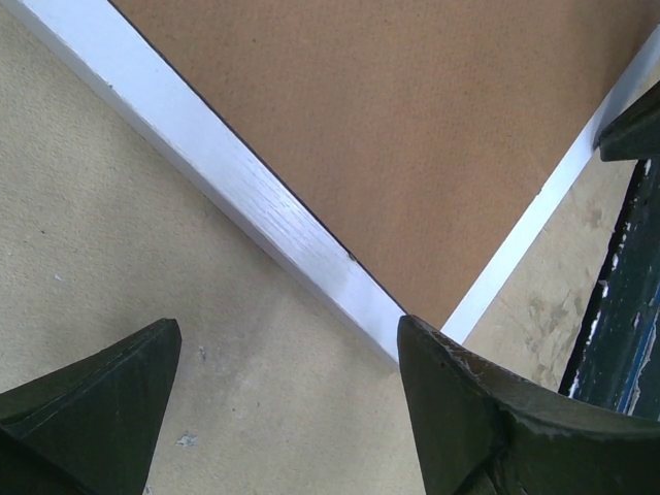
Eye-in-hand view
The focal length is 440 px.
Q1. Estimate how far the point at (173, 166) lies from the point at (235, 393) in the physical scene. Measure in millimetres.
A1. 95 millimetres

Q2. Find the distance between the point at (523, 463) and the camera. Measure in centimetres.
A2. 6.6 centimetres

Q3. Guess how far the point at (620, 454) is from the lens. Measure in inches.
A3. 1.8 inches

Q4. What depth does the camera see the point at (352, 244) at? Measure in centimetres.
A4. 17.4 centimetres

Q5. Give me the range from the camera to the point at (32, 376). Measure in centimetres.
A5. 14.6 centimetres

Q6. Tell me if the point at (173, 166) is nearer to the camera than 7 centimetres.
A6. No

